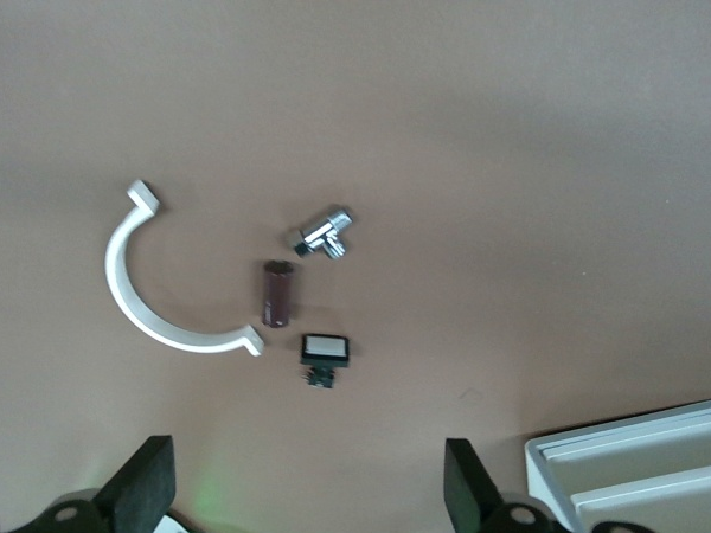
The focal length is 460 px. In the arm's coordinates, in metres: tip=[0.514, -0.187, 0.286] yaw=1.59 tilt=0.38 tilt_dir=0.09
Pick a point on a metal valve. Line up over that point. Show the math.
Metal valve: pixel (324, 232)
Going straight down, the gripper lands at: (316, 215)
Gap right in the image ≈ 0.007 m
Gap up in the image ≈ -0.010 m
Image right, in the arm's axes = (cos(yaw), sin(yaw)) = (cos(1.59), sin(1.59)) = (-0.019, 1.000)
Image up, in the arm's axes = (-sin(yaw), cos(yaw)) = (-1.000, -0.019)
Move = gap right × image right + gap up × image up = 0.007 × (-0.019, 1.000) + (-0.010) × (-1.000, -0.019) = (0.010, 0.007) m
Goal = tip + move = (0.514, -0.187) + (0.010, 0.007) = (0.524, -0.180) m
Length of the move = √(0.010² + 0.007²) = 0.012 m
Lined up to begin with (within 0.02 m)? 0.012 < 0.02, so yes
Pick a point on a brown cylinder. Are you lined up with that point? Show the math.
Brown cylinder: pixel (277, 294)
Going straight down, the gripper lands at: (316, 215)
Gap right in the image ≈ -0.039 m
Gap up in the image ≈ -0.070 m
Image right, in the arm's axes = (cos(yaw), sin(yaw)) = (cos(1.59), sin(1.59)) = (-0.019, 1.000)
Image up, in the arm's axes = (-sin(yaw), cos(yaw)) = (-1.000, -0.019)
Move = gap right × image right + gap up × image up = -0.039 × (-0.019, 1.000) + (-0.070) × (-1.000, -0.019) = (0.071, -0.038) m
Goal = tip + move = (0.514, -0.187) + (0.071, -0.038) = (0.585, -0.225) m
Length of the move = √(0.071² + (-0.038)²) = 0.081 m
Lined up (within 0.02 m)? 0.081 ≥ 0.02, so no
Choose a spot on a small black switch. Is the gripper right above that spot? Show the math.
Small black switch: pixel (324, 352)
Going straight down, the gripper lands at: (316, 215)
Gap right in the image ≈ 0.002 m
Gap up in the image ≈ -0.138 m
Image right, in the arm's axes = (cos(yaw), sin(yaw)) = (cos(1.59), sin(1.59)) = (-0.019, 1.000)
Image up, in the arm's axes = (-sin(yaw), cos(yaw)) = (-1.000, -0.019)
Move = gap right × image right + gap up × image up = 0.002 × (-0.019, 1.000) + (-0.138) × (-1.000, -0.019) = (0.138, 0.005) m
Goal = tip + move = (0.514, -0.187) + (0.138, 0.005) = (0.652, -0.182) m
Length of the move = √(0.138² + 0.005²) = 0.138 m
Lined up (within 0.02 m)? 0.138 ≥ 0.02, so no
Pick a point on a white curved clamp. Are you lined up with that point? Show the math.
White curved clamp: pixel (141, 316)
Going straight down, the gripper lands at: (316, 215)
Gap right in the image ≈ -0.179 m
Gap up in the image ≈ -0.096 m
Image right, in the arm's axes = (cos(yaw), sin(yaw)) = (cos(1.59), sin(1.59)) = (-0.019, 1.000)
Image up, in the arm's axes = (-sin(yaw), cos(yaw)) = (-1.000, -0.019)
Move = gap right × image right + gap up × image up = -0.179 × (-0.019, 1.000) + (-0.096) × (-1.000, -0.019) = (0.099, -0.177) m
Goal = tip + move = (0.514, -0.187) + (0.099, -0.177) = (0.613, -0.364) m
Length of the move = √(0.099² + (-0.177)²) = 0.203 m
Lined up (within 0.02 m)? 0.203 ≥ 0.02, so no
